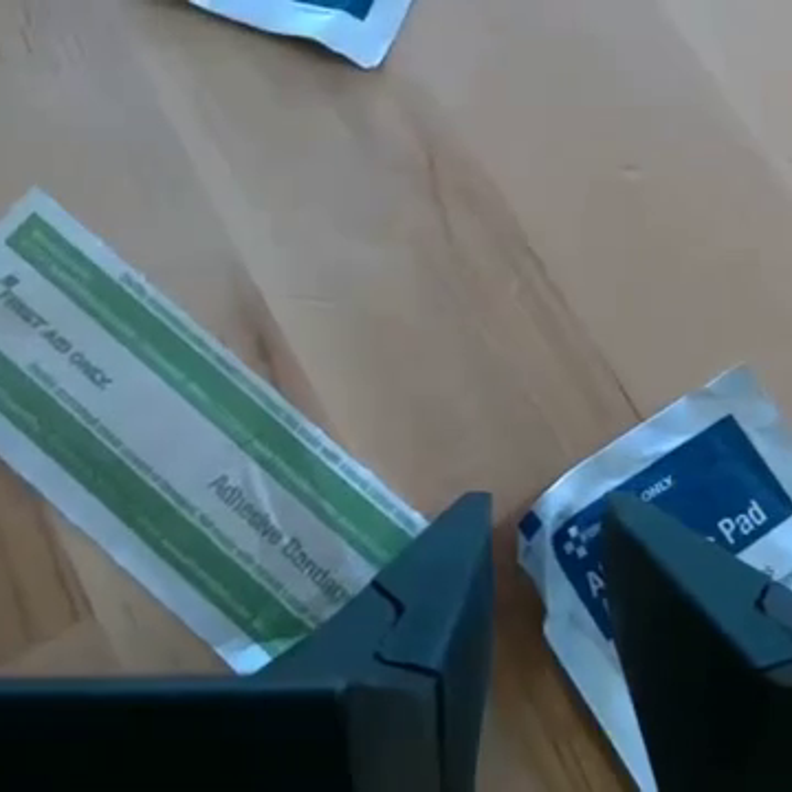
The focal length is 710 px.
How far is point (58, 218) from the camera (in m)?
0.118
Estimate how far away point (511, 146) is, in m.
0.126
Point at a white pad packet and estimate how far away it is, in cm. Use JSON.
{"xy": [760, 465], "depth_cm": 11.8}
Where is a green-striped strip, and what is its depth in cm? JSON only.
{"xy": [146, 427], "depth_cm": 11.2}
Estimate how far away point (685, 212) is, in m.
0.126
